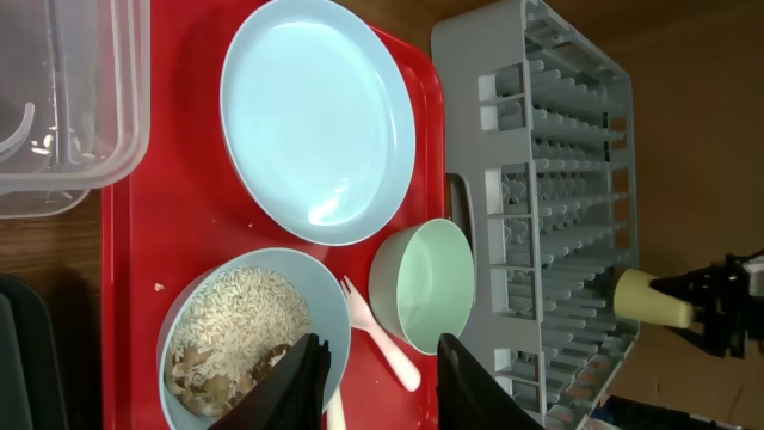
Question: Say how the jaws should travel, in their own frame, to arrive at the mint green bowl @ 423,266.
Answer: right by 1.6 inches, down by 5.9 inches, forward by 10.3 inches

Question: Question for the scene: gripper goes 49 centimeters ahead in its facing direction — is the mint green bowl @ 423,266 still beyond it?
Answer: no

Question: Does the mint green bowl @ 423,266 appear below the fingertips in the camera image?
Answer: no

